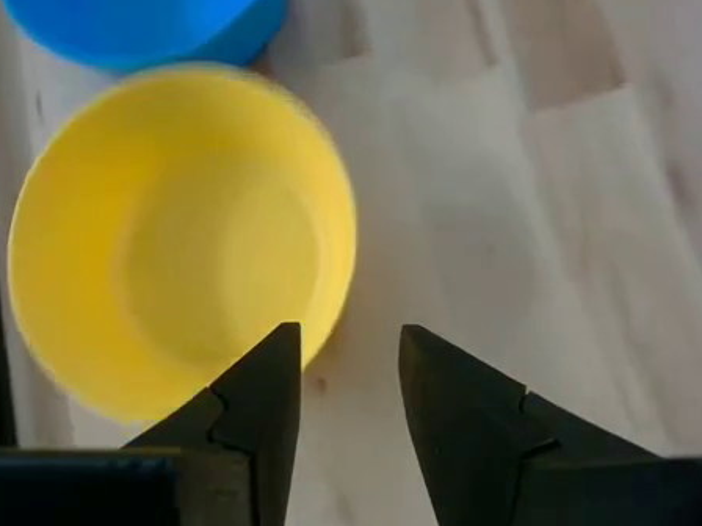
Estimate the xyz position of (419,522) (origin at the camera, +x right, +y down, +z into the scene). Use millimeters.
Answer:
(25, 94, 185)

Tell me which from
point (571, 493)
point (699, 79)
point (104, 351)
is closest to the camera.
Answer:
point (571, 493)

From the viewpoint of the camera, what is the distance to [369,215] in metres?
0.202

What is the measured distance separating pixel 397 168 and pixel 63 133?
4.89 inches

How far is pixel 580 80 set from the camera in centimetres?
20.2

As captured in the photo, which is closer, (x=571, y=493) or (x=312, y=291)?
(x=571, y=493)

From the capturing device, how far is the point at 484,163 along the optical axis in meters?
0.201

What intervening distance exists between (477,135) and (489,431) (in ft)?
0.513

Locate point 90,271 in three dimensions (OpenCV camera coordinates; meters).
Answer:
(-0.102, 0.003, 0.190)

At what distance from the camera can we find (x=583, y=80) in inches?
7.95

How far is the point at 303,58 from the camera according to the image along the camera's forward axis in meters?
0.214

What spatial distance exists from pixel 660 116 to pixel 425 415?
16.9 cm

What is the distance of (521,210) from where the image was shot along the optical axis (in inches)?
7.76

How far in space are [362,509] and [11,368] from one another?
15.8 centimetres

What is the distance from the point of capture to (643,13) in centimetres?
20.4

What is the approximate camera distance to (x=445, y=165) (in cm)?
20.2

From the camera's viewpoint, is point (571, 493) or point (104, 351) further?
point (104, 351)

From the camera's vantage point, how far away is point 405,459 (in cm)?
18.8

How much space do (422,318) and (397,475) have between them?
0.059 metres

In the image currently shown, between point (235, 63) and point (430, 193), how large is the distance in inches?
3.82

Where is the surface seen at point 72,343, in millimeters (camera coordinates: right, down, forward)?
(-98, 28, 170)

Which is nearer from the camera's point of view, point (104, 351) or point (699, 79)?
point (104, 351)

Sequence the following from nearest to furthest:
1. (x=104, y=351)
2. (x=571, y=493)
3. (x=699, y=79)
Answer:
(x=571, y=493), (x=104, y=351), (x=699, y=79)
